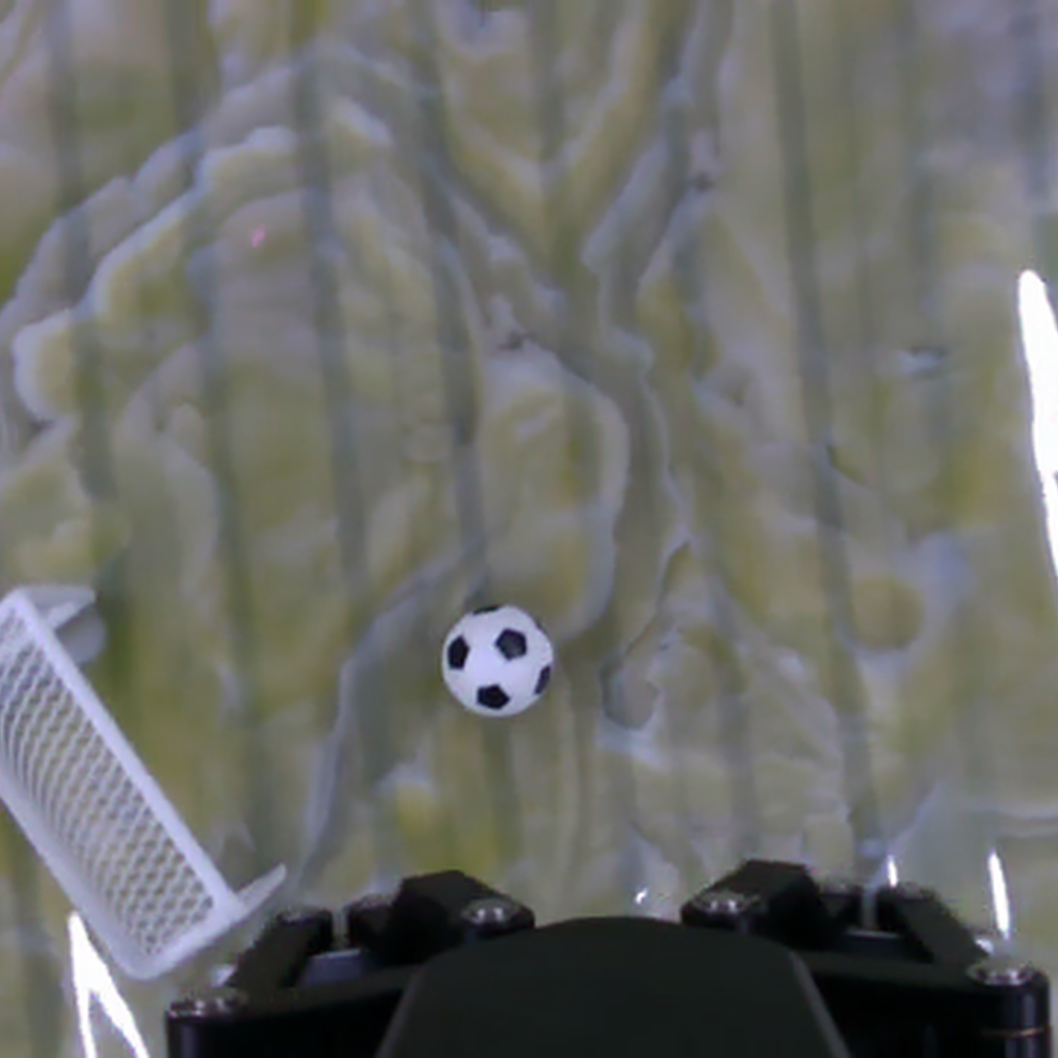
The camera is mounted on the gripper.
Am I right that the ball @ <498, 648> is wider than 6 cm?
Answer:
No
